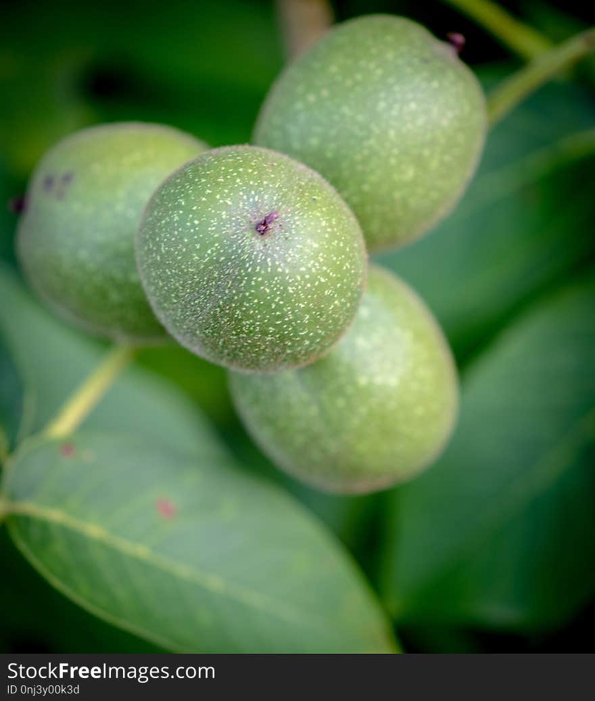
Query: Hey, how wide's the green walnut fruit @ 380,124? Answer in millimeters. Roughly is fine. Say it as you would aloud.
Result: thirty-eight millimetres
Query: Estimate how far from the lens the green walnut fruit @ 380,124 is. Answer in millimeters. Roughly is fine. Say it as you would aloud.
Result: two hundred twenty-three millimetres
